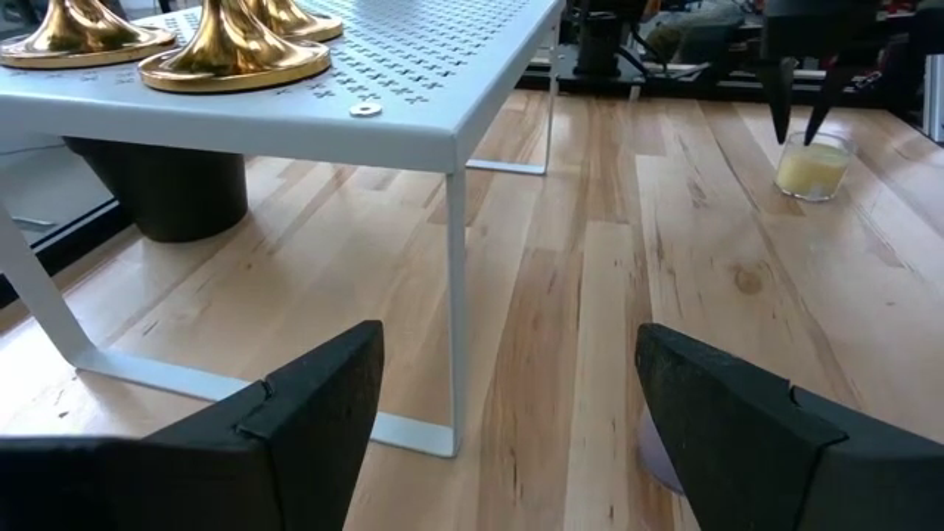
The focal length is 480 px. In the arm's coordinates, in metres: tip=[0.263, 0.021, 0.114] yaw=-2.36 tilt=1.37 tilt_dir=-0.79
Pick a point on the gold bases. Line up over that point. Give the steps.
Gold bases: pixel (221, 43)
Going straight down, the gripper lands: below the picture
Gap right in the picture ≈ -0.099 m
Gap up in the picture ≈ 0.099 m
Picture right, in the arm's axes = (cos(yaw), sin(yaw)) = (cos(-2.36), sin(-2.36)) = (-0.710, -0.704)
Picture up, in the arm's axes = (-sin(yaw), cos(yaw)) = (0.704, -0.710)
Move = gap right × picture right + gap up × picture up = -0.099 × (-0.710, -0.704) + 0.099 × (0.704, -0.710) = (0.140, -0.001) m
Target = tip + move = (0.263, 0.021) + (0.140, -0.001) = (0.403, 0.020) m
Length of the move = √(0.140² + (-0.001)²) = 0.140 m
Lined up before moving (within 0.02 m)? 0.140 ≥ 0.02, so no
